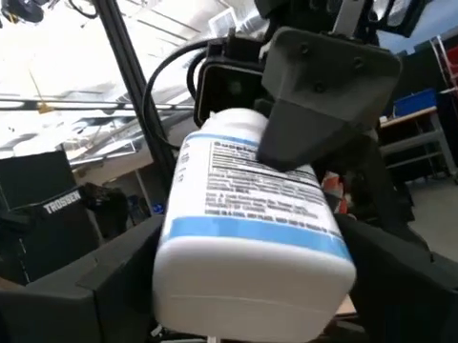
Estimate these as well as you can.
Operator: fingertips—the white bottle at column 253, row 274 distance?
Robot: 0.036 m
